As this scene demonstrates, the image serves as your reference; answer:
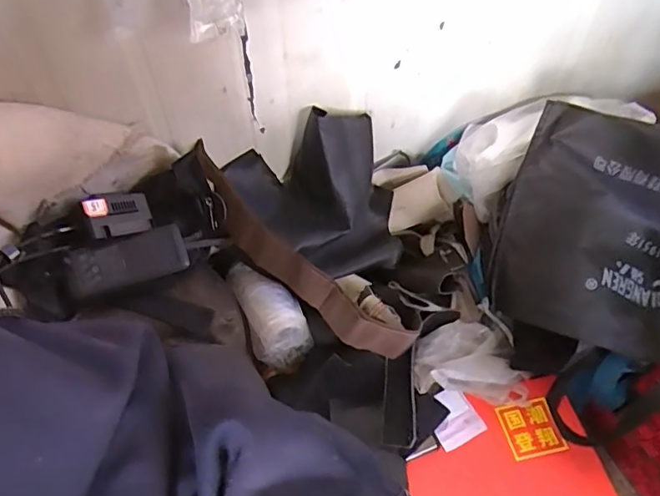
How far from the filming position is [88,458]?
0.791 feet

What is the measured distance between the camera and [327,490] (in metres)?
0.266

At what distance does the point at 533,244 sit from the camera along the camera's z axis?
62.1 centimetres

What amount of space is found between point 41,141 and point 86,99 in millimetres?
161

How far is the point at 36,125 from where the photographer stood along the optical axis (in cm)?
57.5

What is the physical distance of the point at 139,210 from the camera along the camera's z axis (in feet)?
1.976

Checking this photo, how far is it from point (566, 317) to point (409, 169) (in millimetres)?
292

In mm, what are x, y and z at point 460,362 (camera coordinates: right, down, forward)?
(157, 139, 654)

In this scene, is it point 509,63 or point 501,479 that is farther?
point 509,63

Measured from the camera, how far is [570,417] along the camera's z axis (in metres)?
0.599

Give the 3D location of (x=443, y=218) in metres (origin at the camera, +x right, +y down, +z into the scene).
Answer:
(0.162, -0.042, 0.783)

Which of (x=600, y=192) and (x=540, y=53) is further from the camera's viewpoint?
(x=540, y=53)

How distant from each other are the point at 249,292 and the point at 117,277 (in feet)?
0.662

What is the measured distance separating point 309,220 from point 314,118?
13.1cm

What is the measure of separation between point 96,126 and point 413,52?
15.14 inches

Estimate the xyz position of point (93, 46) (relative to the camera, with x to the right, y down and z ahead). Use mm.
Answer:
(-272, -231, 611)

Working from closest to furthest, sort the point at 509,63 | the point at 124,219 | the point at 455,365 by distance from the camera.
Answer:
the point at 124,219
the point at 455,365
the point at 509,63

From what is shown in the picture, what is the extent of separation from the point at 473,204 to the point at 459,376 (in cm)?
23.0

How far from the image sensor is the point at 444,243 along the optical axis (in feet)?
2.434

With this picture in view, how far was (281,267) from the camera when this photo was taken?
0.655 metres

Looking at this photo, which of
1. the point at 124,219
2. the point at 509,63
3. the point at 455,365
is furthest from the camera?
the point at 509,63

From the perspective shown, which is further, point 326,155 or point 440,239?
point 440,239

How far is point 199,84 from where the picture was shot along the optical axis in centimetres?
65.4
